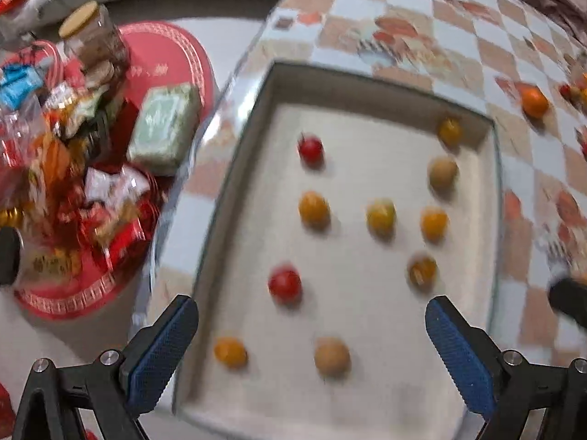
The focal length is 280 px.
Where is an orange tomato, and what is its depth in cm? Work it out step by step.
Location: (314, 208)
Opposite edges: (299, 210), (329, 210)
Span in pixels = 329 - 299 = 30 px
True span ~ 2.2 cm
Distance = focal length * true span / span in pixels = 280 * 2.2 / 30 = 20.5 cm
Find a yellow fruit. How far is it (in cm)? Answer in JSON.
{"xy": [229, 352], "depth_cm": 17.1}
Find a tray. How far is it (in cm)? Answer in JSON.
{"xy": [235, 160], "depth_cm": 19.5}
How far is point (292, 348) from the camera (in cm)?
18.8
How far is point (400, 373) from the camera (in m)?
0.184
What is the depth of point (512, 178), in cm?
23.3
